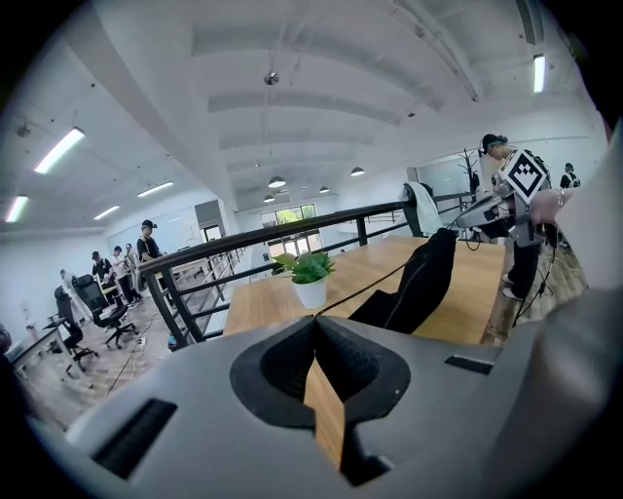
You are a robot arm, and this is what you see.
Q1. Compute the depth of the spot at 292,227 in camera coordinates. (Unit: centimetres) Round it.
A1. 92 cm

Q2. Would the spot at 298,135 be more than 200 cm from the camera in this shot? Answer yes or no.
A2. yes

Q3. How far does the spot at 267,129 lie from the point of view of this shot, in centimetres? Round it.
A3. 312 cm

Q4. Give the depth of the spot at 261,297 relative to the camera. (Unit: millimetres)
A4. 571 mm

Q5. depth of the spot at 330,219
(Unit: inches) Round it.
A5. 40 in

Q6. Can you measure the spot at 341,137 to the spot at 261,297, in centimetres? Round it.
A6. 531 cm

